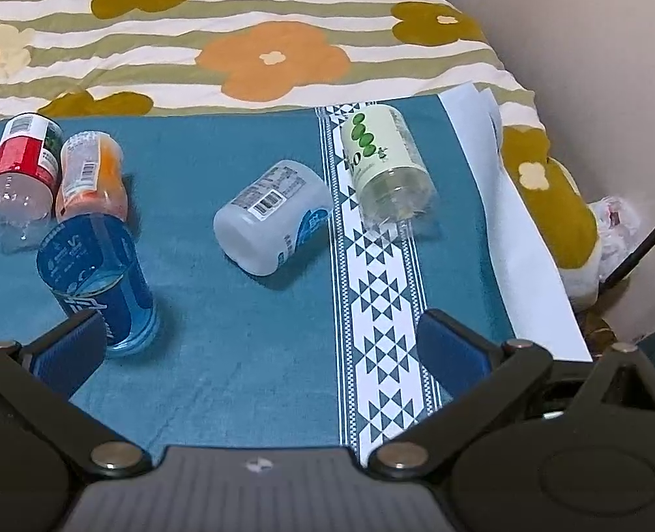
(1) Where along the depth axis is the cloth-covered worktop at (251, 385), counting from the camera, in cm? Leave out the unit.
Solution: 31.5
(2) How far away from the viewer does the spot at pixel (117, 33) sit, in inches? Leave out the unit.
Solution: 34.7
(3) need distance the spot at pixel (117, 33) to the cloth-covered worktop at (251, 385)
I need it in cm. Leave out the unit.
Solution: 89.7
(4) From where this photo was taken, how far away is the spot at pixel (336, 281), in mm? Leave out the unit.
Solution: 367
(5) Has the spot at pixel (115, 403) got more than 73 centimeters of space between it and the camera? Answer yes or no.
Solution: No.
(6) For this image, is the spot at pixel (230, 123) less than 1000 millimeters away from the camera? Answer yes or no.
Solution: Yes.
